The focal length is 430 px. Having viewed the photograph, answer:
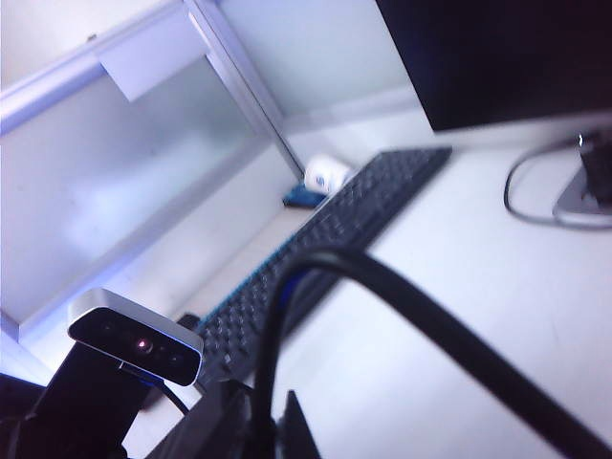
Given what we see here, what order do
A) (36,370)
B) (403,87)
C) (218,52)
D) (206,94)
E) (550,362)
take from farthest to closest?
1. (206,94)
2. (218,52)
3. (36,370)
4. (403,87)
5. (550,362)

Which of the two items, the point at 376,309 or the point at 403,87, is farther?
the point at 403,87

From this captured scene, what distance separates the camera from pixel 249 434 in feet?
0.29

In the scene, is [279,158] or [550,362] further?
[279,158]

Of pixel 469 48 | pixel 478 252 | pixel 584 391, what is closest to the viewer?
pixel 584 391

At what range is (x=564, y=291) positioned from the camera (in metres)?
0.35

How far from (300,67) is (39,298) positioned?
1.837 feet

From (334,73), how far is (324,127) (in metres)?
0.11

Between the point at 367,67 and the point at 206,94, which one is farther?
the point at 206,94

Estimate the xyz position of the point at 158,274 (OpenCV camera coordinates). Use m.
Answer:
(-0.279, 0.086, 0.794)

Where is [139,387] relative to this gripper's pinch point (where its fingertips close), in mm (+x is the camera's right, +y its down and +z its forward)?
(-83, 48, 137)

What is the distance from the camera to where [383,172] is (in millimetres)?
664

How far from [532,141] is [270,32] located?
41.5cm

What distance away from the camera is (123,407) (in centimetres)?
22.9

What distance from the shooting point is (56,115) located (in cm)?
69.9

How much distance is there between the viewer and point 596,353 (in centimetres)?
29.8

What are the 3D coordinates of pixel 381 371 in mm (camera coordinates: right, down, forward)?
(60, 125, 379)

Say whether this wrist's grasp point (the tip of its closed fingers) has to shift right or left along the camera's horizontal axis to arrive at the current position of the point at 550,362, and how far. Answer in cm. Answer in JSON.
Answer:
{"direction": "right", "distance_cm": 17.8}

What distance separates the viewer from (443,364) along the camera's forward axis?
353 millimetres

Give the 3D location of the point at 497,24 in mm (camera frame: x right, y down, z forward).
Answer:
(150, -164, 353)

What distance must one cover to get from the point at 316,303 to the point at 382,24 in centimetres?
35.7

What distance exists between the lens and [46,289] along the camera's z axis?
0.71m

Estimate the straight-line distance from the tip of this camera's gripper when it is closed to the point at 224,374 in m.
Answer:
0.38

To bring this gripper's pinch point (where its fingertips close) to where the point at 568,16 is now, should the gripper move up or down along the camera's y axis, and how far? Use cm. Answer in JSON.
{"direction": "up", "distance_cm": 19.0}

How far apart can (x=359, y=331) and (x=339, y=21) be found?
40.9 cm

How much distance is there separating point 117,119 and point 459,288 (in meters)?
0.64

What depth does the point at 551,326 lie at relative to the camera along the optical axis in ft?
1.09
